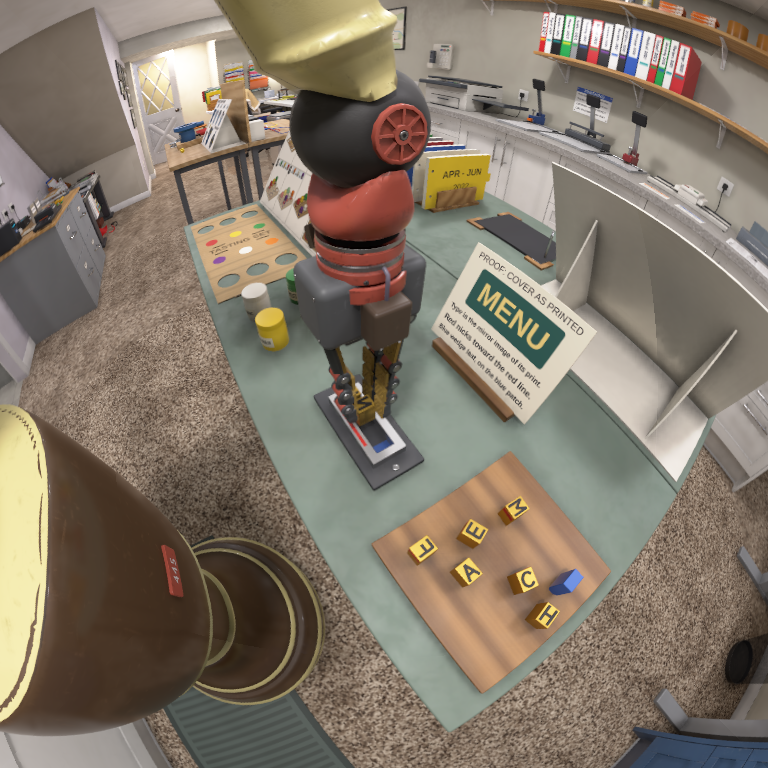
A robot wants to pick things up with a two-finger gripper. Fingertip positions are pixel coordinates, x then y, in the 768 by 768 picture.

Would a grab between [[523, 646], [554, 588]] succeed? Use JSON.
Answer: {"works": false, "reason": "blocked"}

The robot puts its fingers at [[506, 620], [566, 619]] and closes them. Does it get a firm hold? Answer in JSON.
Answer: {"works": true}

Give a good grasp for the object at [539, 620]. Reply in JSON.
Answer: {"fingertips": [[522, 604], [555, 626]]}

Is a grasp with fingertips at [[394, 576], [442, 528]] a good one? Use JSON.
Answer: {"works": true}

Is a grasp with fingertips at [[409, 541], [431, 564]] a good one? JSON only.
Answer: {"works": true}

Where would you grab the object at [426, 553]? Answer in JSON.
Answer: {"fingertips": [[402, 565], [437, 540]]}

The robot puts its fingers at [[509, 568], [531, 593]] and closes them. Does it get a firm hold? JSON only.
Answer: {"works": true}

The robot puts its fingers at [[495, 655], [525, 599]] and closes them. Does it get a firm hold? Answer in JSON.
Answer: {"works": false, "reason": "finger_hits_object"}

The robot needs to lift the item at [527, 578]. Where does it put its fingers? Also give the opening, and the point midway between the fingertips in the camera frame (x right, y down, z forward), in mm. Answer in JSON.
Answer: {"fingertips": [[509, 559], [528, 605]], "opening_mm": 55, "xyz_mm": [138, 202, 298]}

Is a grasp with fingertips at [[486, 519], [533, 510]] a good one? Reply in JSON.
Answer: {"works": true}

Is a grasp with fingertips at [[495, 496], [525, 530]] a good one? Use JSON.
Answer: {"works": true}

